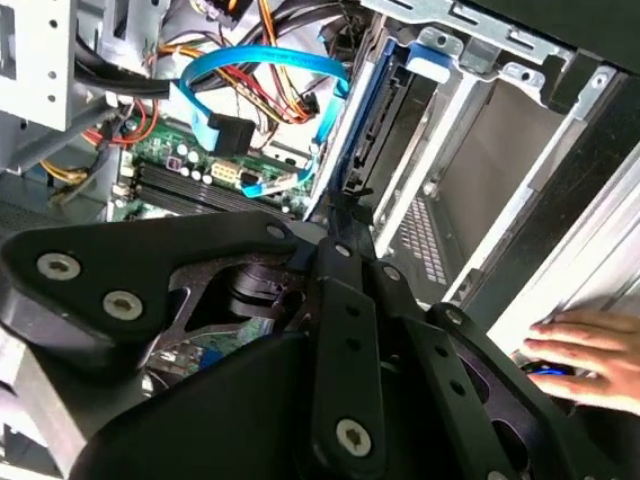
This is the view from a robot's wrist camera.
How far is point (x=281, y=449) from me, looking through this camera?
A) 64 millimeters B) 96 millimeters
A

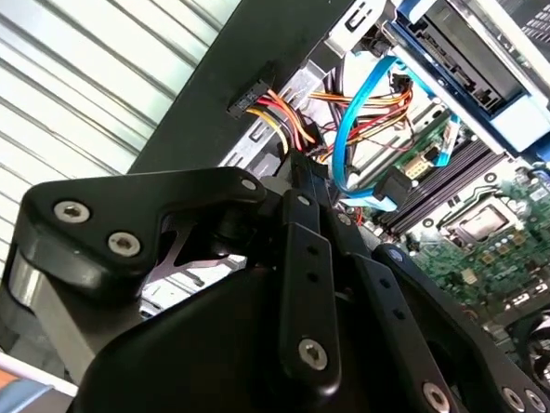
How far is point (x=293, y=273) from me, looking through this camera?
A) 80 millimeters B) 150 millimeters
A

